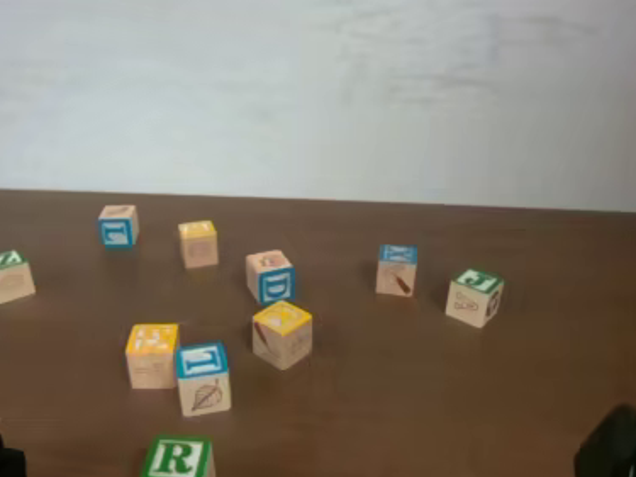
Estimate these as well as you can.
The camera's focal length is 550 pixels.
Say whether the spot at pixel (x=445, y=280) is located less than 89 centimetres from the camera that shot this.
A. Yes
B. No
A
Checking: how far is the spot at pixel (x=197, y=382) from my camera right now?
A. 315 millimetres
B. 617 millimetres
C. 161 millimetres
A
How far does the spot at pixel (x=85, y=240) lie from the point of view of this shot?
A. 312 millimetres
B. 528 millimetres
B
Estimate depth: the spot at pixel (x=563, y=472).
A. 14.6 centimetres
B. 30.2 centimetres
B
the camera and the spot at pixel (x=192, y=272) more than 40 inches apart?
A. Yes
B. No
B
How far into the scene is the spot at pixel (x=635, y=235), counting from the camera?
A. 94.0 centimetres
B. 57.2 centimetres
B
